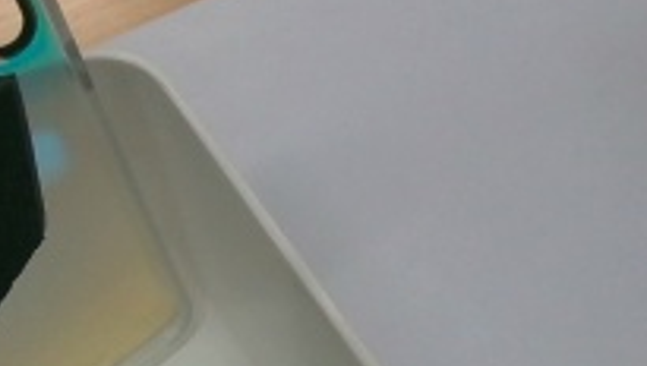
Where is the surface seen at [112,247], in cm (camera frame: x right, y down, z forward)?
(-6.5, 2.0, 21.2)

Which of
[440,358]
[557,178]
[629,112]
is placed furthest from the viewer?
[629,112]

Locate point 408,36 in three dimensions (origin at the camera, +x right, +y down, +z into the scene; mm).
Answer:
(42, -72, 334)

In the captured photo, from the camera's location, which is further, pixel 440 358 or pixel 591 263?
pixel 591 263

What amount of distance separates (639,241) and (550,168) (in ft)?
0.151

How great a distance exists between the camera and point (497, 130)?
0.306 metres

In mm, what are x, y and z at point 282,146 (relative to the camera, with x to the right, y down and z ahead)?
(-17, -16, 291)

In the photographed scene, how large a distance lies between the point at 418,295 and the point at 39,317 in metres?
0.132

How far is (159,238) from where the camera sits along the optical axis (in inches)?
8.69

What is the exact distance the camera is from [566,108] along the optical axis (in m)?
0.316

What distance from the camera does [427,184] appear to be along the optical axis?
0.941 feet

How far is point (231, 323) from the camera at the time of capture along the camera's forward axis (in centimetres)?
23.1

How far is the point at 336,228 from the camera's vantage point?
271 mm

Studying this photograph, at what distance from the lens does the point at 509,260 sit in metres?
0.270

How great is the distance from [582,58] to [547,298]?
0.135 meters

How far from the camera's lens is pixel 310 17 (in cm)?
33.4

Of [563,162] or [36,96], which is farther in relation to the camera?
[563,162]

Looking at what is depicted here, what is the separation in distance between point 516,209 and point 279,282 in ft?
0.482

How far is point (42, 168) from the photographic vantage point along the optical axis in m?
0.188

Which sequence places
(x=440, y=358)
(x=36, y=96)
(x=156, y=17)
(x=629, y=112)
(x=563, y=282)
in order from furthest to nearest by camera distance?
(x=156, y=17) > (x=629, y=112) > (x=563, y=282) > (x=440, y=358) > (x=36, y=96)

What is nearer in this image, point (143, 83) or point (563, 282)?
point (143, 83)

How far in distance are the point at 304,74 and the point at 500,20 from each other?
108 mm

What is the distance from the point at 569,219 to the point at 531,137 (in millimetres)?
43
